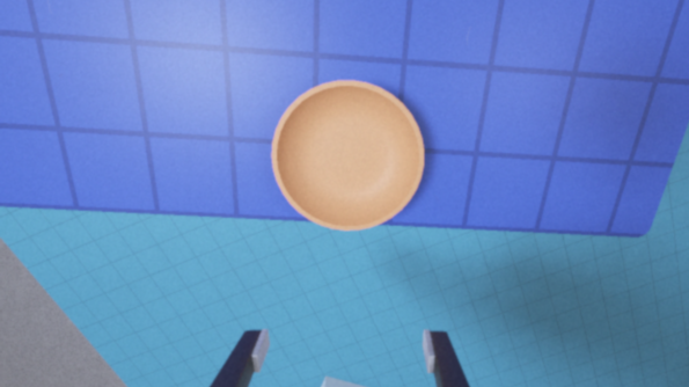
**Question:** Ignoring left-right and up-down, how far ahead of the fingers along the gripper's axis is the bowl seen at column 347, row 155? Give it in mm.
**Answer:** About 121 millimeters

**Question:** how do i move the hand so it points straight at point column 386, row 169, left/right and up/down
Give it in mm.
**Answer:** 20 millimeters right and 37 millimeters up

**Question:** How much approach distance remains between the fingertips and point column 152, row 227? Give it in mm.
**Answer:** About 120 millimeters

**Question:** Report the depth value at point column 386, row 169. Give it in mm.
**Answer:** About 247 millimeters

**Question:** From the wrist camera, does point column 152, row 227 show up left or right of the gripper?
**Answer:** Left

